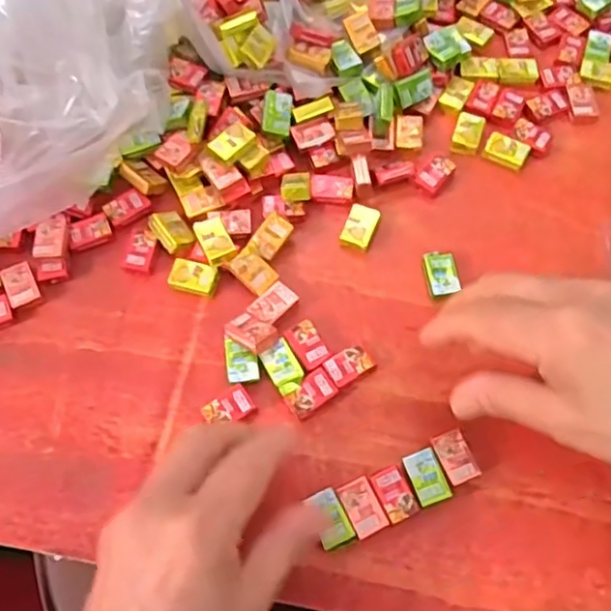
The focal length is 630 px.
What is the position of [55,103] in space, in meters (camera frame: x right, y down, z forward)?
(-0.123, -0.099, 0.310)

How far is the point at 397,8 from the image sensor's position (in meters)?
0.41

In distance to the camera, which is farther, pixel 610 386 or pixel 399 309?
pixel 399 309

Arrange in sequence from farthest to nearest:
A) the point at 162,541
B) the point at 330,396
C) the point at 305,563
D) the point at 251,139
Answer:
1. the point at 251,139
2. the point at 330,396
3. the point at 305,563
4. the point at 162,541

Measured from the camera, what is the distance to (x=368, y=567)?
0.995 ft

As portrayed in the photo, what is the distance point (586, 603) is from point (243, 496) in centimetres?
17.7

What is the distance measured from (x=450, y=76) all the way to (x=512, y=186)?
0.09 meters

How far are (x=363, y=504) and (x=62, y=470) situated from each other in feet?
0.50

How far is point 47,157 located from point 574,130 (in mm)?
313

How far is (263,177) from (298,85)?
6.3 cm

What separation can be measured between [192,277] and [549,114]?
24.8 cm

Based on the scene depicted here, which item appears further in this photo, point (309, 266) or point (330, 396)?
point (309, 266)

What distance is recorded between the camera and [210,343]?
350 mm

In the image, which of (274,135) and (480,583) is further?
(274,135)

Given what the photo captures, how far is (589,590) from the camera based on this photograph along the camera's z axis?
29.9cm

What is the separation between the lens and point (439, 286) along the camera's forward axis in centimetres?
35.7

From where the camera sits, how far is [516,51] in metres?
0.43

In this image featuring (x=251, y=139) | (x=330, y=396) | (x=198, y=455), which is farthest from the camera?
(x=251, y=139)

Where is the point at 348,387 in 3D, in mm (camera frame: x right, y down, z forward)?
(23, 44, 338)

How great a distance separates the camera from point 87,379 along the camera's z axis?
34.3 cm

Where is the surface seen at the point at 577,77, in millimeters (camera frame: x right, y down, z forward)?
(179, -150, 416)

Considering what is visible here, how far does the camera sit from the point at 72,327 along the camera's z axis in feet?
1.16

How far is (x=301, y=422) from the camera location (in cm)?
33.2
